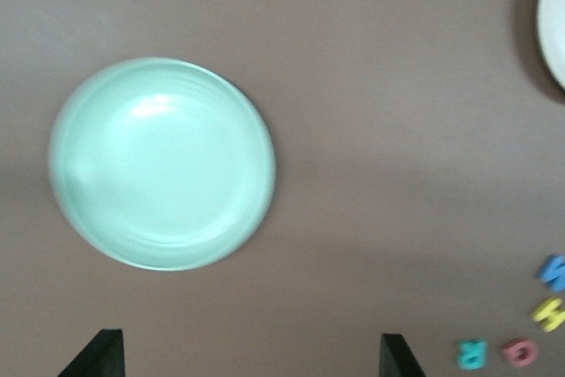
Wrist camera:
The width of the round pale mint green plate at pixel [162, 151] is 20.8 cm.
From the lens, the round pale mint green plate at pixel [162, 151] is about 42.0 cm away.
